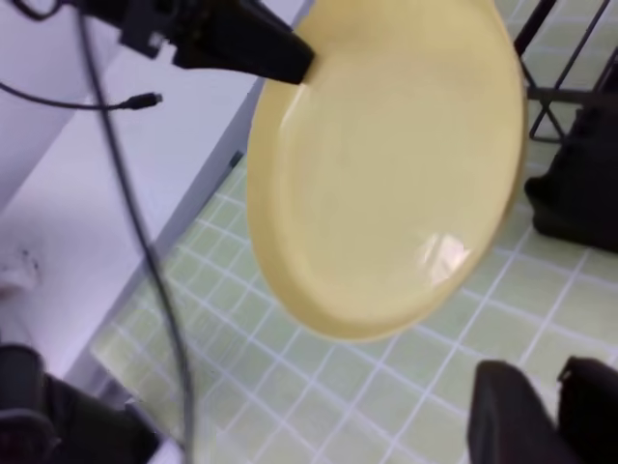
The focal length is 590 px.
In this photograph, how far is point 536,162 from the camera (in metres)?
0.467

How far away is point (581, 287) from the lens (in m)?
0.392

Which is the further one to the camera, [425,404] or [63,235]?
[63,235]

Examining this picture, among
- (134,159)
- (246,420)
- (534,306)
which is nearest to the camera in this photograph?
(534,306)

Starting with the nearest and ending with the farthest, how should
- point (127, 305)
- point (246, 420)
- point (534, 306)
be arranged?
point (534, 306) < point (246, 420) < point (127, 305)

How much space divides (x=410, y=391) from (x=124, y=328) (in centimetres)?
36.4

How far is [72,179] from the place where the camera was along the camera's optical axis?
958 mm

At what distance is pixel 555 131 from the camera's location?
46.7cm

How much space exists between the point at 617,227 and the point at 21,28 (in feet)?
3.195

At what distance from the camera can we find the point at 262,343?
1.727ft

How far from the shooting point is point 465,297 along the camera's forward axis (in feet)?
1.433

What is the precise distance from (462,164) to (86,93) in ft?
3.174

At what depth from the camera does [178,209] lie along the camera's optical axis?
2.413ft

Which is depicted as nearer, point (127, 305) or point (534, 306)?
point (534, 306)

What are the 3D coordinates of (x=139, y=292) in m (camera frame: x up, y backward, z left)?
(-0.050, -0.677, 0.183)

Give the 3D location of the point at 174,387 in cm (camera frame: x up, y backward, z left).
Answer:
(-13.1, -55.9, 11.8)

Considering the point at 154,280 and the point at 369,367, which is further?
the point at 154,280

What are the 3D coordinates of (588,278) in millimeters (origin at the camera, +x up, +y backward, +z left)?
(-20, -392, -192)

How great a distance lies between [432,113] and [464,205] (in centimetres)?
5.3

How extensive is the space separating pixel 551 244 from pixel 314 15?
229 mm

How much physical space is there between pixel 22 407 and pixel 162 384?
248mm

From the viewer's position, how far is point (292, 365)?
49.2 cm

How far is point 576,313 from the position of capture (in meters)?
0.384
